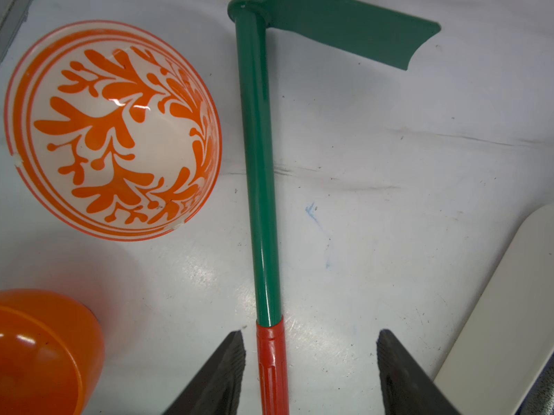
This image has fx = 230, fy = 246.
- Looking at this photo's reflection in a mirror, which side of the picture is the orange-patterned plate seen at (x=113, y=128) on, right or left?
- right
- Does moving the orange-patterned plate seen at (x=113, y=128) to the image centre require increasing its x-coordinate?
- yes
